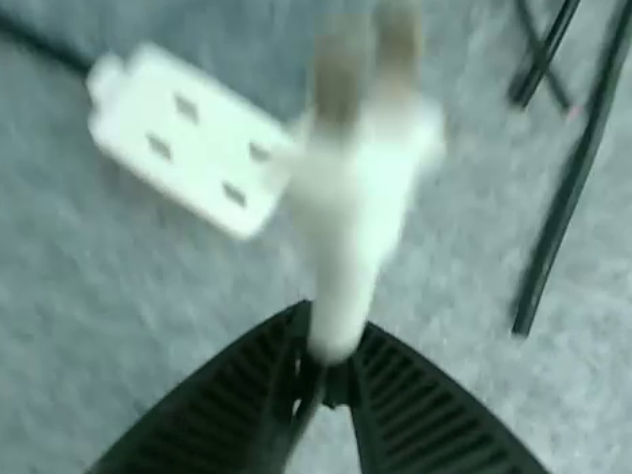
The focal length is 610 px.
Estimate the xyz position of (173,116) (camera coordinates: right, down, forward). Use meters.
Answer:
(-0.035, -0.029, 0.150)

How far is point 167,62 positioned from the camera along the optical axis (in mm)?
151

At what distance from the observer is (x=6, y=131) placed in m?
0.168

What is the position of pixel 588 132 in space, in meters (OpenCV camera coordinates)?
(0.078, -0.030, 0.168)

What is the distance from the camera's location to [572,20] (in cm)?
16.8

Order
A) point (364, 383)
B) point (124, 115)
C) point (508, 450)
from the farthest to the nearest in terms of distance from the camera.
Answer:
point (124, 115) → point (364, 383) → point (508, 450)

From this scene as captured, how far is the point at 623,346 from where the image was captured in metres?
0.178

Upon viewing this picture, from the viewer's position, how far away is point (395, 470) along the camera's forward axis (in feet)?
0.289

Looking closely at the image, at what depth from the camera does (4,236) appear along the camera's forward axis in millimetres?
171

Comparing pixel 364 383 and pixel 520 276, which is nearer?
pixel 364 383

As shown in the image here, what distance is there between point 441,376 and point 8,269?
0.124 metres

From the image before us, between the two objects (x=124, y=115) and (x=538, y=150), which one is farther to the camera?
(x=538, y=150)

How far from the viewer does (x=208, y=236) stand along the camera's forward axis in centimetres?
17.2

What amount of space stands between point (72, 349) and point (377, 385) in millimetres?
103

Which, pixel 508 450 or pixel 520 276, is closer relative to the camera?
pixel 508 450

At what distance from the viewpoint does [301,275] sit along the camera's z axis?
0.569 ft

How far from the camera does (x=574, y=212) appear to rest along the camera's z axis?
6.80 inches

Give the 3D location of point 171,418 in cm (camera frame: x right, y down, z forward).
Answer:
(-2.2, 2.7, 9.6)

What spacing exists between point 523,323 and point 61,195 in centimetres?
13.3

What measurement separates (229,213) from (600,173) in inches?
4.23

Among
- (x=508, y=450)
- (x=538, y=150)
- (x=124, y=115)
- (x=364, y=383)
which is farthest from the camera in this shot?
(x=538, y=150)

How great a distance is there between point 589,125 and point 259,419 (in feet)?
0.419

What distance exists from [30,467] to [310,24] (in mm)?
144
